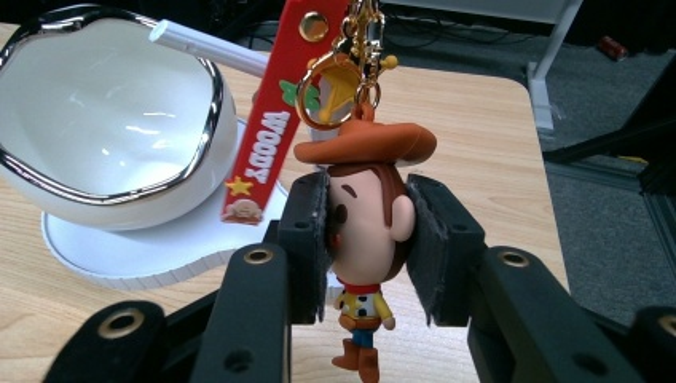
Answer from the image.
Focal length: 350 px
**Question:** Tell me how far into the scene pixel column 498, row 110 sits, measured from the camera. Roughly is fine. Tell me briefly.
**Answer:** It's 33 centimeters away.

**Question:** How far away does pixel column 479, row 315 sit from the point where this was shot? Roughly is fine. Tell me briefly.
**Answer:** About 7 centimeters.

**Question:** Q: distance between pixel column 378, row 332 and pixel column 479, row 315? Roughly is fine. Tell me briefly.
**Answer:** About 14 centimeters.

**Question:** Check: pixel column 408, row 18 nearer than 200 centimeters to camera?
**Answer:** Yes.

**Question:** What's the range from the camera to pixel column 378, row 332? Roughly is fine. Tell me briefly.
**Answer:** Maybe 20 centimeters.

